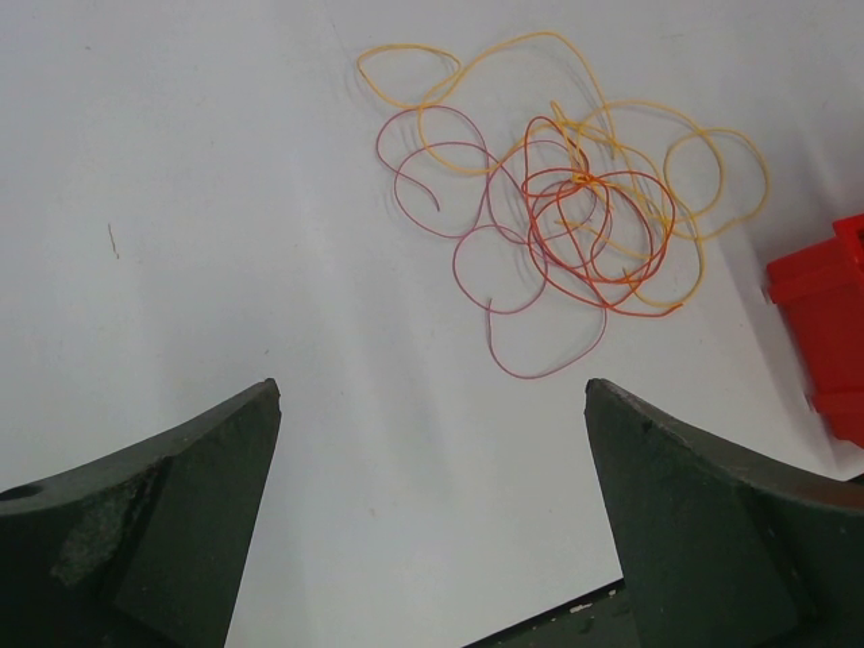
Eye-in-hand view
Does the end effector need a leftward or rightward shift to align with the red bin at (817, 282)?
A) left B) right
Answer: B
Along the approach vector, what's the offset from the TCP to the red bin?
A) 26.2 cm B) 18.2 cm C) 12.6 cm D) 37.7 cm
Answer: B
